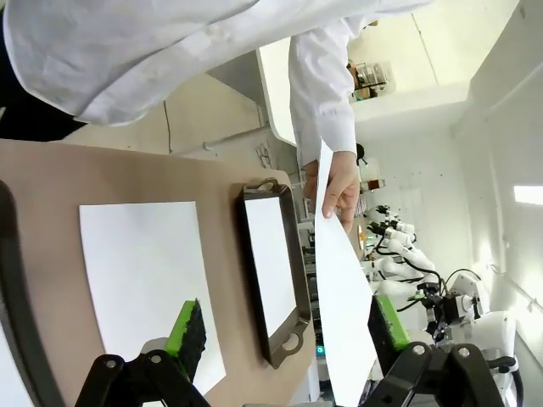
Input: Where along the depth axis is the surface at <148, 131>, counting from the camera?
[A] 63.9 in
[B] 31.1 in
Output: [A]
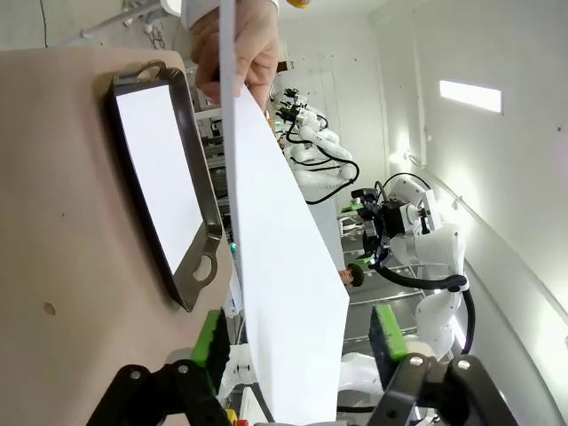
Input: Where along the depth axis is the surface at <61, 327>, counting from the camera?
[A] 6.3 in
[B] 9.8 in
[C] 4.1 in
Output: [B]
